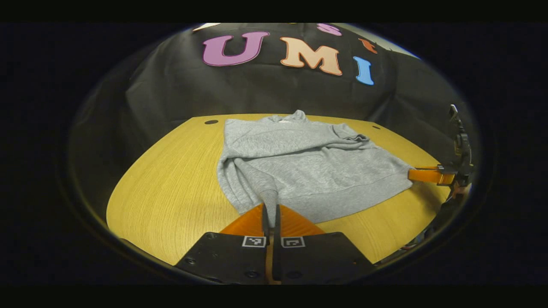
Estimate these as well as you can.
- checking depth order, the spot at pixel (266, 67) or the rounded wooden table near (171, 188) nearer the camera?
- the rounded wooden table near (171, 188)
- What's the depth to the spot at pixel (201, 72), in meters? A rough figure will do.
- approx. 0.42 meters
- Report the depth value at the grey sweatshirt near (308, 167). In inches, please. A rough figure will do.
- approx. 9 inches
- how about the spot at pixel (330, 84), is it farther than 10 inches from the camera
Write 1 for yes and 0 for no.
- 1
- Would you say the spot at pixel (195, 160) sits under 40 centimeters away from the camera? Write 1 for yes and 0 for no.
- 1
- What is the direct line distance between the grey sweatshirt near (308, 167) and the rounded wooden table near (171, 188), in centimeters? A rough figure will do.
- approx. 23 centimeters
